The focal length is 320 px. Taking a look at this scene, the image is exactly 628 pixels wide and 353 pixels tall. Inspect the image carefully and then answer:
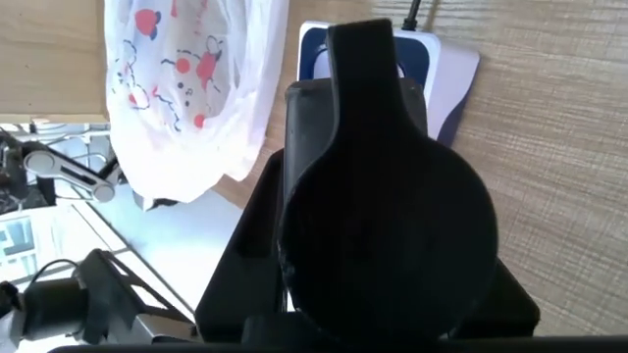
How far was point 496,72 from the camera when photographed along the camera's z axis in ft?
0.618

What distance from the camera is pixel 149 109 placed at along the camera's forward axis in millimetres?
342

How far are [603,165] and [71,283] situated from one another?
2.042 feet

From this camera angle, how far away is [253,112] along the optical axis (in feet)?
0.910

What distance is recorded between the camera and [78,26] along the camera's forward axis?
56.6 cm

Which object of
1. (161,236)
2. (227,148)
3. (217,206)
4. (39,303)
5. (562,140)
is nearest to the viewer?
(562,140)

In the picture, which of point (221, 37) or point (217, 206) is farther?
point (217, 206)

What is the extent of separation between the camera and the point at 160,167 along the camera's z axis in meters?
0.274

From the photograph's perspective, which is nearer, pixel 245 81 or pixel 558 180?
pixel 558 180

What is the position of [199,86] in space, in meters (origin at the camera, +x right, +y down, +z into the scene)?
(-0.136, -0.107, 0.383)

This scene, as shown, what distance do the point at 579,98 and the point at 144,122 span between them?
34.3 cm

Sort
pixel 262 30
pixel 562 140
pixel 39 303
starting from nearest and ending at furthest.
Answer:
pixel 562 140 → pixel 262 30 → pixel 39 303

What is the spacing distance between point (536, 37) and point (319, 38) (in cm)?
12.4

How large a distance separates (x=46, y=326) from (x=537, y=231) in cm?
59.1

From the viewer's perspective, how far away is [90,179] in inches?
63.89

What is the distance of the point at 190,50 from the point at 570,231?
393mm

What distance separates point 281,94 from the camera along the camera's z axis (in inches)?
11.96

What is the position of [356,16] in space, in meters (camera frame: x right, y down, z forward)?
(0.033, -0.122, 0.245)

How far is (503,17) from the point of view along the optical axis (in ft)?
0.599

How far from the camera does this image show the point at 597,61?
160mm

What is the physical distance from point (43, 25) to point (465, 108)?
673 mm

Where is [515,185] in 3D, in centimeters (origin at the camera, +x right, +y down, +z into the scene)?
(11.9, 0.6, 18.8)

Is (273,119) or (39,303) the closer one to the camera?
(273,119)
